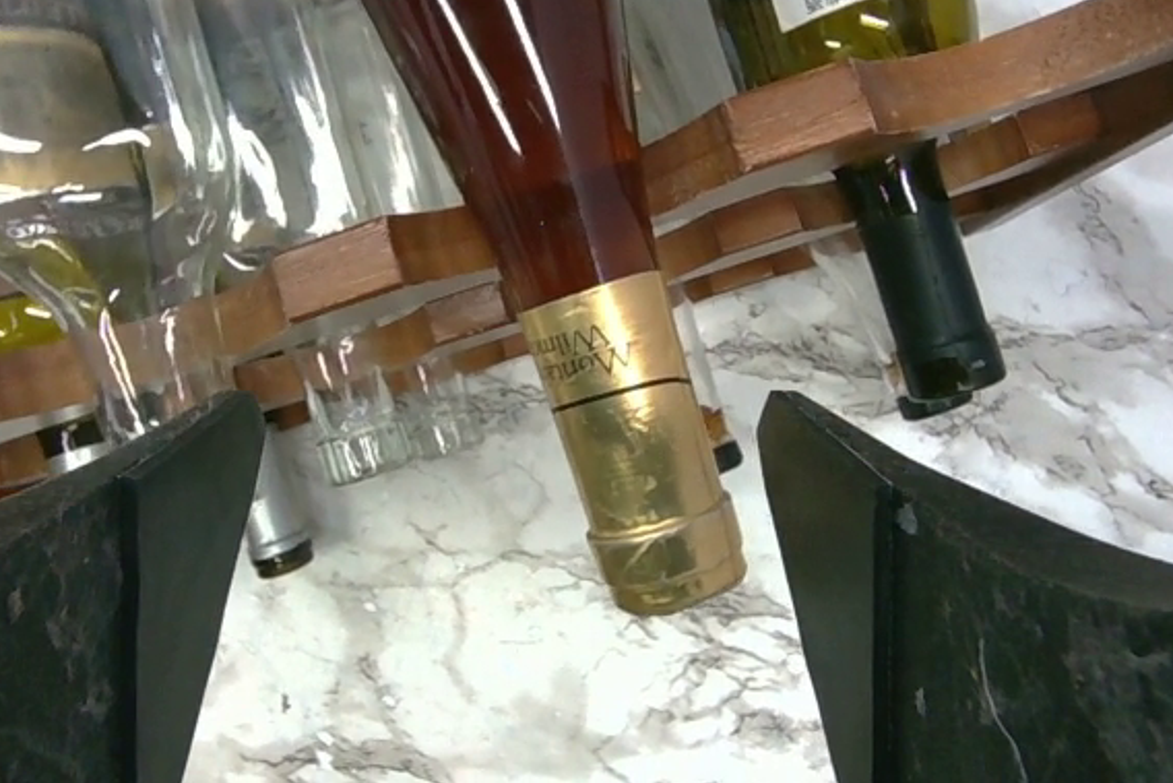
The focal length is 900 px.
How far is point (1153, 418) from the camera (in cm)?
39.1
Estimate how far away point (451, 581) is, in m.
0.434
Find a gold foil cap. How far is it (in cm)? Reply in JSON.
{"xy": [601, 337], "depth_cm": 16.4}
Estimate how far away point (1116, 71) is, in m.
0.185
